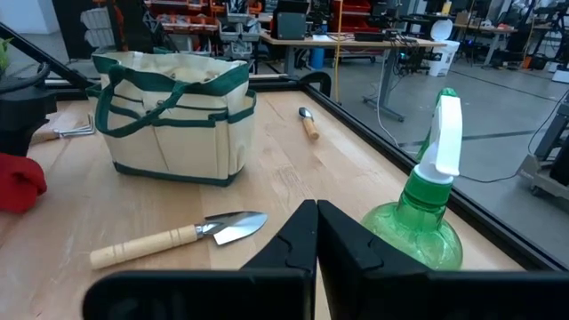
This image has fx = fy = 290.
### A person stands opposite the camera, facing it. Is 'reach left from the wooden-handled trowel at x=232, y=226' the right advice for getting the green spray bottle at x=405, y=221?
Yes.

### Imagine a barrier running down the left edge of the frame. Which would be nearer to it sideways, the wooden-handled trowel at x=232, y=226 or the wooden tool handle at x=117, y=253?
The wooden tool handle.

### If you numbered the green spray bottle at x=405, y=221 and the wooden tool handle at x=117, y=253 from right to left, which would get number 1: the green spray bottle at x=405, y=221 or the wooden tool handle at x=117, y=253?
The green spray bottle.

